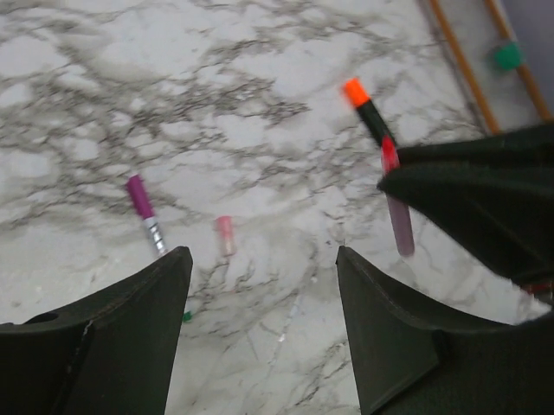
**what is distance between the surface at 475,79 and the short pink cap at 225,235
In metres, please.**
The distance is about 0.496 metres.

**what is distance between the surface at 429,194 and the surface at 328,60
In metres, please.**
The distance is about 0.361 metres.

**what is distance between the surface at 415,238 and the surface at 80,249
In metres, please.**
The distance is about 0.389 metres.

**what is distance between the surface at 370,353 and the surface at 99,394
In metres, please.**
The distance is about 0.070 metres.

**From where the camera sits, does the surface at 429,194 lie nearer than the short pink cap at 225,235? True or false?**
True

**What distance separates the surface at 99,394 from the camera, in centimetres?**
7.3 centimetres or so.

